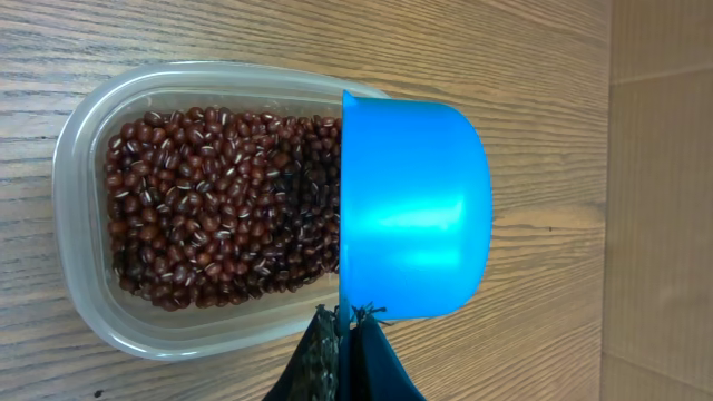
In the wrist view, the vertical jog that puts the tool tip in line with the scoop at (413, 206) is three centimetres up.
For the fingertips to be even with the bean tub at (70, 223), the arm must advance three centimetres.
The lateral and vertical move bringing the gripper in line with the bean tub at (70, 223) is nine centimetres to the left and one centimetre up.
